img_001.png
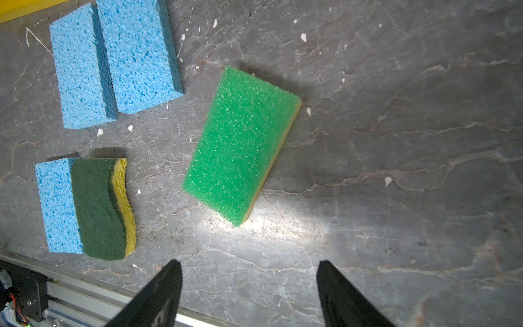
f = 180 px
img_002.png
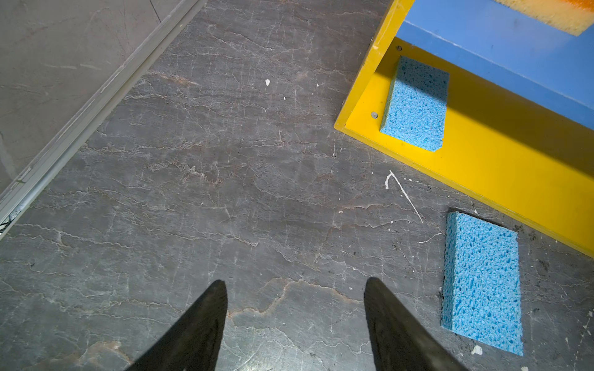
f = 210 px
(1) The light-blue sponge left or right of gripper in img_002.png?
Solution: right
